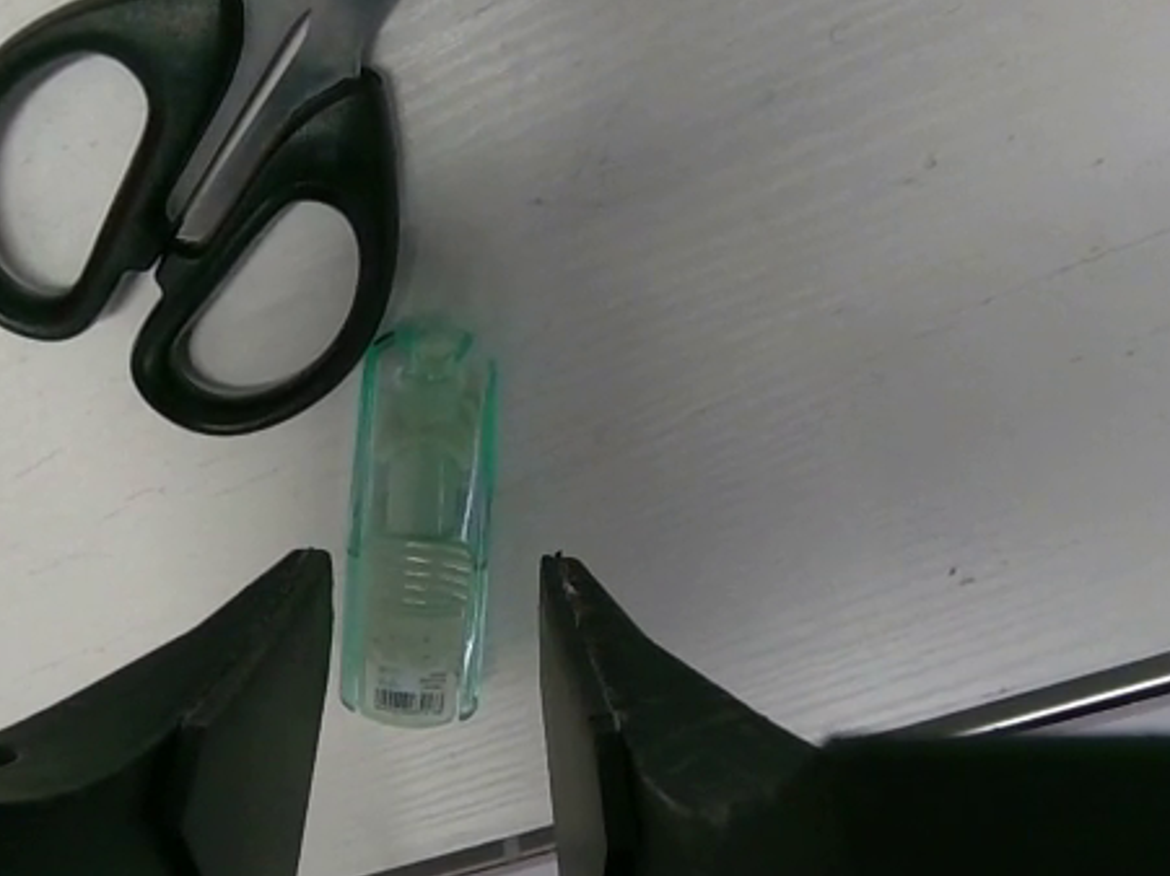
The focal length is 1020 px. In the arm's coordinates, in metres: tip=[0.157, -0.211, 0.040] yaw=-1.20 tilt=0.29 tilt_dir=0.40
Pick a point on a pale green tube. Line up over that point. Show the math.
Pale green tube: at (416, 517)
Going straight down, the gripper lands at: (437, 494)
Offset right in the picture ≈ -0.004 m
Offset up in the picture ≈ -0.004 m
Picture right, in the arm's axes = (cos(yaw), sin(yaw)) = (cos(-1.20), sin(-1.20)) = (0.362, -0.932)
Picture up, in the arm's axes = (-sin(yaw), cos(yaw)) = (0.932, 0.362)
Move = offset right × picture right + offset up × picture up = -0.004 × (0.362, -0.932) + (-0.004) × (0.932, 0.362) = (-0.005, 0.002) m
Goal = tip + move = (0.157, -0.211) + (-0.005, 0.002) = (0.152, -0.209) m
Distance to move = √((-0.005)² + 0.002²) = 0.005 m
Already lined up (within 0.02 m)? 0.005 < 0.02, so yes
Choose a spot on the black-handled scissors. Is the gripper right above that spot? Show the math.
Black-handled scissors: at (338, 154)
Going straight down, the gripper lands at: (437, 494)
Offset right in the picture ≈ -0.012 m
Offset up in the picture ≈ 0.054 m
Picture right, in the arm's axes = (cos(yaw), sin(yaw)) = (cos(-1.20), sin(-1.20)) = (0.362, -0.932)
Picture up, in the arm's axes = (-sin(yaw), cos(yaw)) = (0.932, 0.362)
Move = offset right × picture right + offset up × picture up = -0.012 × (0.362, -0.932) + 0.054 × (0.932, 0.362) = (0.046, 0.031) m
Goal = tip + move = (0.157, -0.211) + (0.046, 0.031) = (0.203, -0.180) m
Distance to move = √(0.046² + 0.031²) = 0.055 m
Lined up (within 0.02 m)? 0.055 ≥ 0.02, so no
